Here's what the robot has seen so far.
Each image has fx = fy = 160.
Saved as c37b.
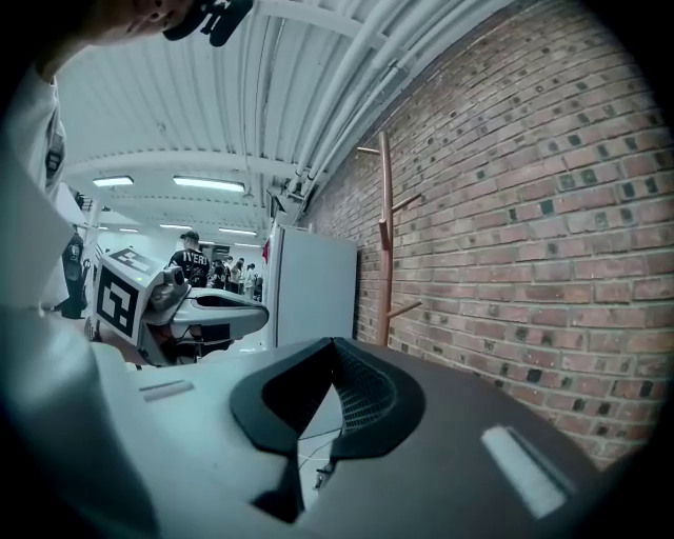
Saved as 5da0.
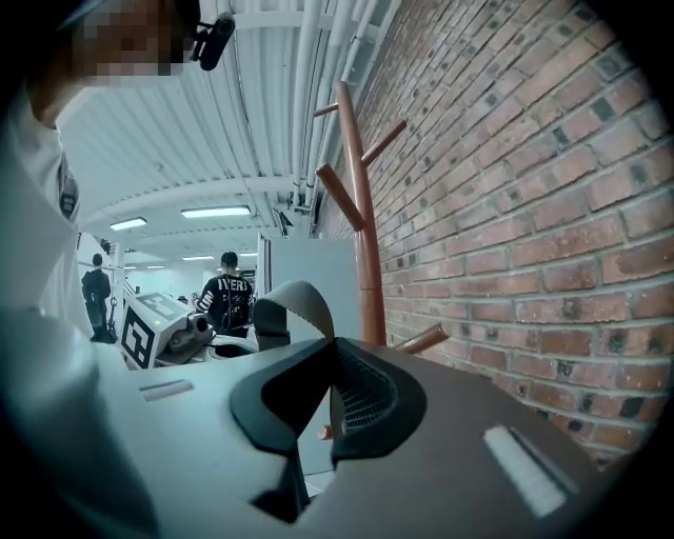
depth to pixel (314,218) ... 2.84m
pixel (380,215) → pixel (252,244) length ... 4.29m
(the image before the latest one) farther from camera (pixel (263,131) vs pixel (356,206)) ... pixel (263,131)
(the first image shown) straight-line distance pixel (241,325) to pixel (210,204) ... 4.71m
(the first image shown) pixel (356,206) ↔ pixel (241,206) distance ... 3.47m
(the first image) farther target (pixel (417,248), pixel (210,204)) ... pixel (210,204)
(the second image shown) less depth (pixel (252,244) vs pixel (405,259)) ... pixel (405,259)
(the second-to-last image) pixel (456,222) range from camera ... 0.50m
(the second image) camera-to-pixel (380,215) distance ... 0.76m
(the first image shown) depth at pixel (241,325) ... 0.15m
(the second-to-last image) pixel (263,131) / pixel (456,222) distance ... 2.21m
